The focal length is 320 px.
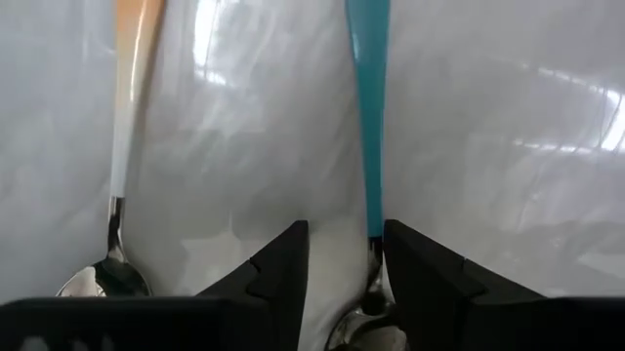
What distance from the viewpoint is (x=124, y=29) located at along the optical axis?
89mm

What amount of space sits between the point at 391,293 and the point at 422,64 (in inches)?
3.04

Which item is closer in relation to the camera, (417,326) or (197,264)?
(417,326)

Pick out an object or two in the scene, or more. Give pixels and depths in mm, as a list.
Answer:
- teal handle (369, 116): 98 mm

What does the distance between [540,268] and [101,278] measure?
0.148 m

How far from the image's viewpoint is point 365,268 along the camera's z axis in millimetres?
112

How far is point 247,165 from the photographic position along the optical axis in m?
0.101

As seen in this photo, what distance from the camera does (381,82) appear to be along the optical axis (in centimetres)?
9.6

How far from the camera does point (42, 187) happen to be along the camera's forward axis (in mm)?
101

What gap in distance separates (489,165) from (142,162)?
0.370 feet

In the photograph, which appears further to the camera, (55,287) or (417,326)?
(55,287)

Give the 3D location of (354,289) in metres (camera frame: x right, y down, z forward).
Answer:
(0.014, 0.039, 0.112)

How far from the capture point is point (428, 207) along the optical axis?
10.8 centimetres

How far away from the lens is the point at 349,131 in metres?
0.100

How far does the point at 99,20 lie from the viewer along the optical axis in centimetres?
8.8

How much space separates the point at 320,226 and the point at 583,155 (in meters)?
0.089

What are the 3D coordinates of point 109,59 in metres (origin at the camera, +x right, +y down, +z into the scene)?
(-0.060, -0.035, 0.092)
